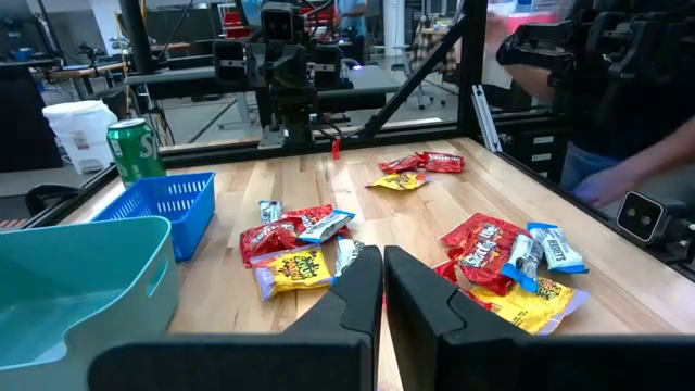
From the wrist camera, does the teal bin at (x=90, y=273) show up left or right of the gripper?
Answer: Left
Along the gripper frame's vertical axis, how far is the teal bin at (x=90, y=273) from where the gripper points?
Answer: Down: 13 centimetres
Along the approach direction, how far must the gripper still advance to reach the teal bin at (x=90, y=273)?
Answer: Around 20 centimetres
